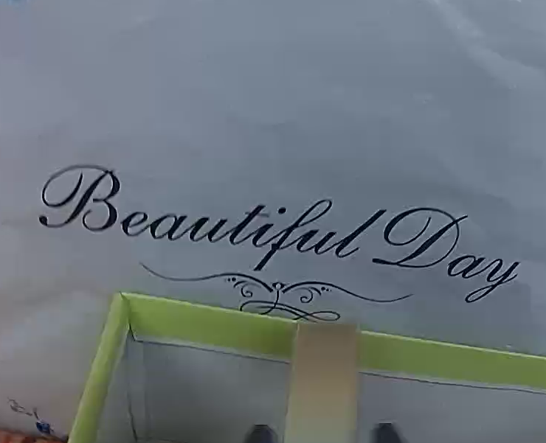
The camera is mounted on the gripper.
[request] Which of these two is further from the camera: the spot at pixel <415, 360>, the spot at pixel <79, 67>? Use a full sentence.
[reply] Comparing the spot at pixel <415, 360> with the spot at pixel <79, 67>, the object at greater depth is the spot at pixel <415, 360>.
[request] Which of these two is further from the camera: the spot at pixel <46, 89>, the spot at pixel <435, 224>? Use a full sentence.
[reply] Comparing the spot at pixel <46, 89> with the spot at pixel <435, 224>, the object at greater depth is the spot at pixel <435, 224>.
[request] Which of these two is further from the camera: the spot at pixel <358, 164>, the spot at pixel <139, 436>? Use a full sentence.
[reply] Comparing the spot at pixel <358, 164> with the spot at pixel <139, 436>, the object at greater depth is the spot at pixel <139, 436>.
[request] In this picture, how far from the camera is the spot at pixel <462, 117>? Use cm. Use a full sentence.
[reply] The camera is separated from the spot at pixel <462, 117> by 16.1 cm.
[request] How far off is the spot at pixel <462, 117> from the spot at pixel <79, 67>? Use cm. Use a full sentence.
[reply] Going straight from the spot at pixel <79, 67> to the spot at pixel <462, 117> covers 11.6 cm.
